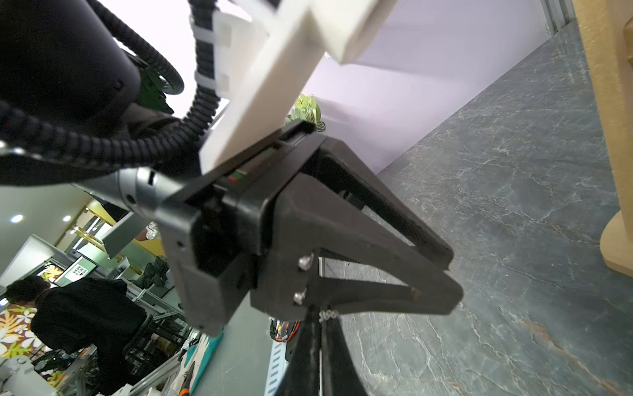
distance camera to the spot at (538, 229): 253 millimeters
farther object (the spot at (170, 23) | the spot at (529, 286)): the spot at (170, 23)
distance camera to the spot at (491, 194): 326 millimeters
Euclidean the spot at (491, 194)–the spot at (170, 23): 721 millimeters
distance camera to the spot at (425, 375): 236 millimeters
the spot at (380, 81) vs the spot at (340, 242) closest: the spot at (340, 242)
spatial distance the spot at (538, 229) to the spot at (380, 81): 449 millimeters
